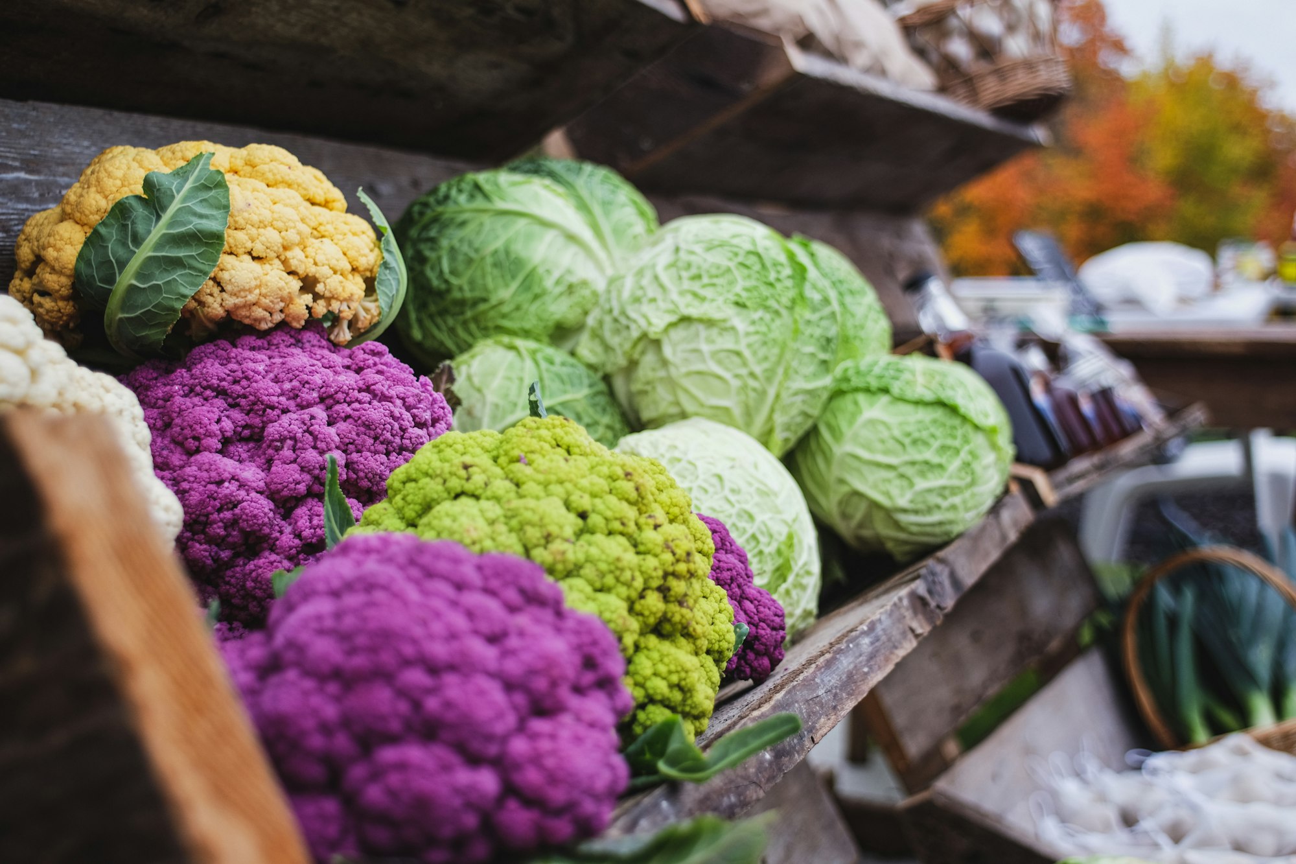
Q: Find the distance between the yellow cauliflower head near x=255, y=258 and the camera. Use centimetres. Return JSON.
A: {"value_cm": 49.3}
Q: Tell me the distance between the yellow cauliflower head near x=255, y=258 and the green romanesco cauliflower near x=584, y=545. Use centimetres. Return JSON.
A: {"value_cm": 23.9}
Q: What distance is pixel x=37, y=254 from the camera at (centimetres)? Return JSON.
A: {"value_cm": 48.6}
